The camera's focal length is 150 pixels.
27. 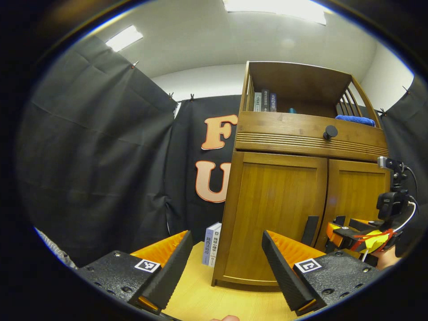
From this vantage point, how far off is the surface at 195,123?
Approx. 1295 mm

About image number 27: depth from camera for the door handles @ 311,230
Approx. 269 mm

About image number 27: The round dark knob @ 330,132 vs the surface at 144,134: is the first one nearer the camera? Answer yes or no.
Yes

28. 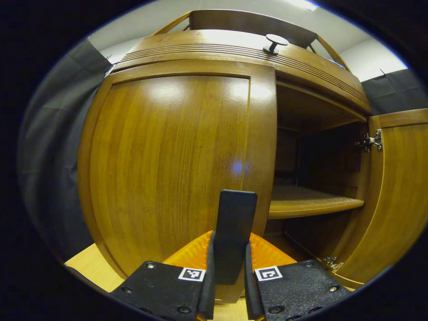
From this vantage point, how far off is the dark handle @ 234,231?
Approx. 114 mm

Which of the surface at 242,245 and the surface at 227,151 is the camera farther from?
The surface at 227,151

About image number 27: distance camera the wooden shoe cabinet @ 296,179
Approx. 347 mm

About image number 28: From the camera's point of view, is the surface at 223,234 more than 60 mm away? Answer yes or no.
Yes

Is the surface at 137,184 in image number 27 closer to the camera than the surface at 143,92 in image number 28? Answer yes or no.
No

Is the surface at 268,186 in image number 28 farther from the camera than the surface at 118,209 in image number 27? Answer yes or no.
No

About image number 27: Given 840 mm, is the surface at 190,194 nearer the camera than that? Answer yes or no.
No

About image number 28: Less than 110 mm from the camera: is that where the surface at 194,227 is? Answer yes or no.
No

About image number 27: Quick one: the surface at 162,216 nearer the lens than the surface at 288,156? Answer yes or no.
No

